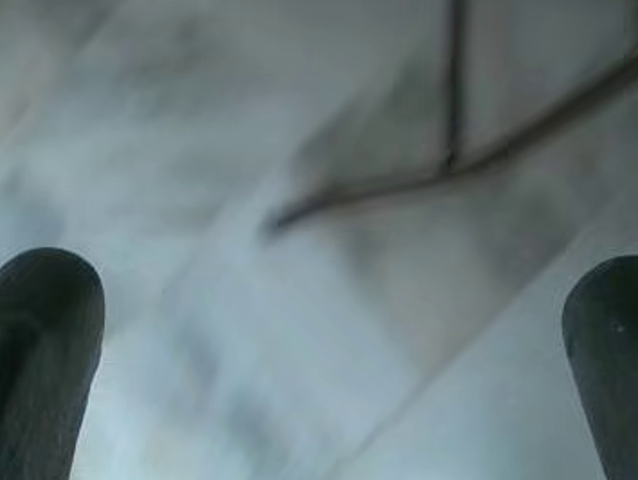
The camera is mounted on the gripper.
Q: Which one's nearer, the point at x=637, y=302 or the point at x=206, y=13?
(A) the point at x=637, y=302
(B) the point at x=206, y=13
A: A
Q: Is the point at x=175, y=35 at less than 200 centimeters from the camera?
(A) Yes
(B) No
A: A
Q: How far is the point at x=628, y=242 from me, looking through this camera?
(A) 29 centimeters
(B) 86 centimeters
(C) 49 centimeters
A: B
Q: Straight-line distance, the point at x=628, y=242 to the point at x=637, y=302?
(A) 83 centimeters
(B) 140 centimeters
A: A
Q: Give the depth of the point at x=215, y=114 relative to the camera.
(A) 175 centimeters
(B) 90 centimeters
(C) 47 centimeters
(D) 24 centimeters
A: B
Q: What is the depth value of the point at x=195, y=100?
(A) 91 centimeters
(B) 192 centimeters
(C) 132 centimeters
A: A
Q: the depth at the point at x=262, y=9?
(A) 95 centimeters
(B) 353 centimeters
(C) 681 centimeters
(D) 183 centimeters
A: A
